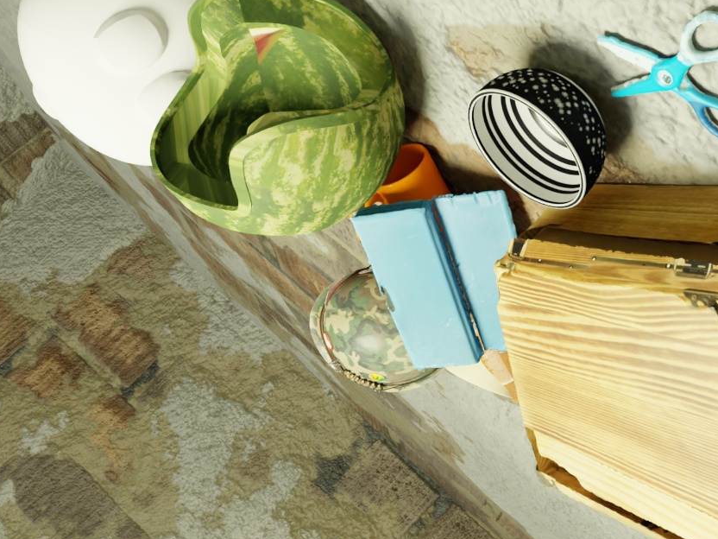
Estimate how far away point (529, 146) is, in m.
0.61
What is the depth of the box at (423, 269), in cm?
90.0
